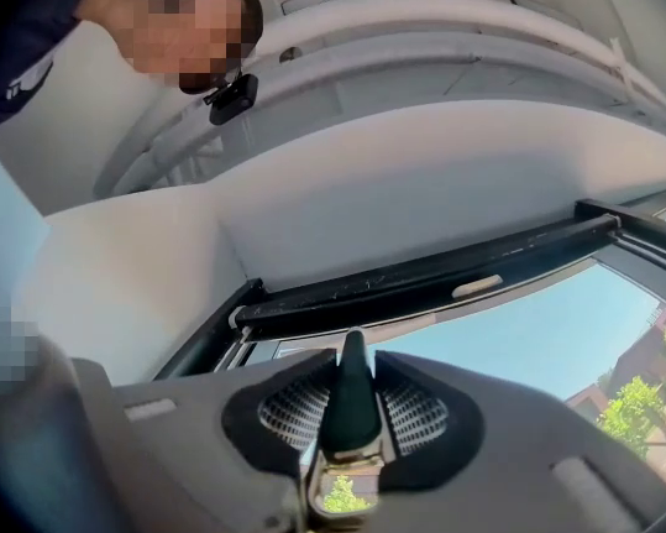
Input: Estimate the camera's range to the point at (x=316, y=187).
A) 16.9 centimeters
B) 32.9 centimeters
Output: B
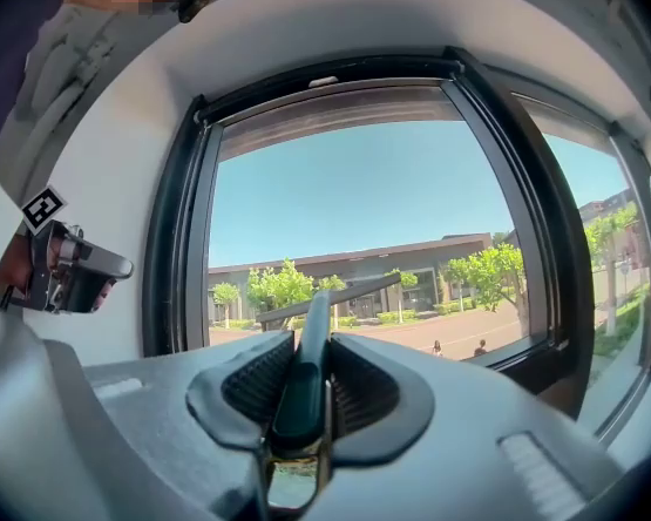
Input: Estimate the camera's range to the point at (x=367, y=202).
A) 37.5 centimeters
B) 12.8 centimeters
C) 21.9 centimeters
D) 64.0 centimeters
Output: A
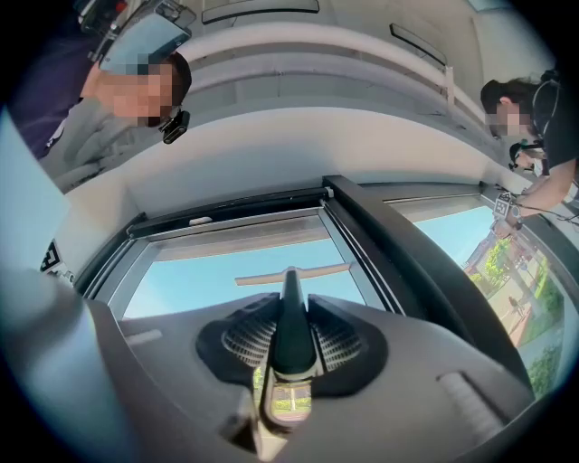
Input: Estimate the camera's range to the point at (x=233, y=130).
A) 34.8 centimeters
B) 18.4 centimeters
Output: A
